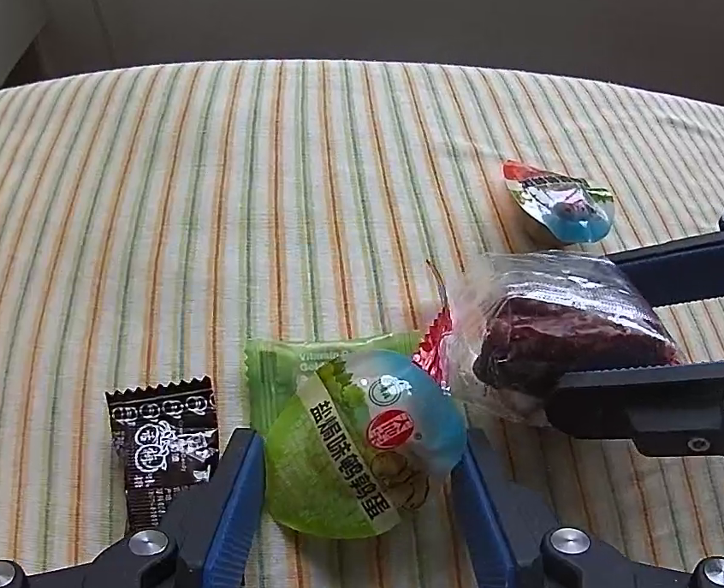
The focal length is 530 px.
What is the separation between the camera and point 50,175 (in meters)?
0.174

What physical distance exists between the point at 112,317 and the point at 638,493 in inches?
6.24

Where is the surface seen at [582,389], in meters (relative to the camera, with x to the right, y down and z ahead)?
(0.049, 0.021, 0.108)

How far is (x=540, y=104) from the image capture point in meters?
0.224

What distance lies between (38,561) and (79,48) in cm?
63.2

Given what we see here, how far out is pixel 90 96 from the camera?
0.659 ft

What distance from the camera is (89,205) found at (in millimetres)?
165

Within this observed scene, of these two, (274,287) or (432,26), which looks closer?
(274,287)

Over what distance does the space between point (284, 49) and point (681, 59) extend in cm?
57.3

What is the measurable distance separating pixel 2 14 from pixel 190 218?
18.83 inches

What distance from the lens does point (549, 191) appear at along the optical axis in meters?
0.162

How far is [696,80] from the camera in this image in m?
0.656

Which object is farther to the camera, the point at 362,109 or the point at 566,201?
the point at 362,109

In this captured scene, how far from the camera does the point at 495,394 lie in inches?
4.79

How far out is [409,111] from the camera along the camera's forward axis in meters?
0.208

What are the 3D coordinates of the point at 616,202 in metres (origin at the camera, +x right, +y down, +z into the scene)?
(0.102, -0.037, 0.191)

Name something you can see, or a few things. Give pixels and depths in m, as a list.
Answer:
- black sachet (164, 448): 0.114 m
- striped cloth (284, 166): 0.182 m
- packet (558, 329): 0.117 m
- green sachet (284, 367): 0.132 m
